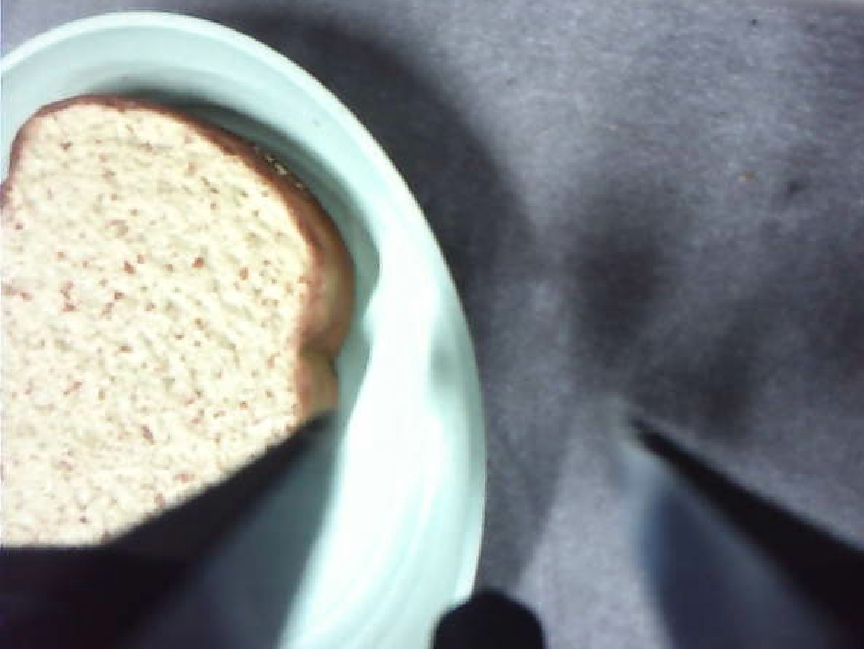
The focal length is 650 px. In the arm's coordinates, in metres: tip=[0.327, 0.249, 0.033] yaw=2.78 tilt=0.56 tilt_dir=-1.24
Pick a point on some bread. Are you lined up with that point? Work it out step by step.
Bread: pixel (131, 343)
Going straight down, the gripper lands at: (480, 423)
Offset right in the image: about -0.089 m
Offset up in the image: about 0.014 m
Image right, in the arm's axes = (cos(yaw), sin(yaw)) = (cos(2.78), sin(2.78)) = (-0.935, 0.354)
Image up, in the arm's axes = (-sin(yaw), cos(yaw)) = (-0.354, -0.935)
Move = offset right * image right + offset up * image up = -0.089 * (-0.935, 0.354) + 0.014 * (-0.354, -0.935) = (0.078, -0.045) m
Target = tip + move = (0.327, 0.249) + (0.078, -0.045) = (0.405, 0.204) m
Length of the move = sqrt(0.078^2 + (-0.045)^2) = 0.090 m
Lined up (within 0.02 m)? 0.090 >= 0.02, so no
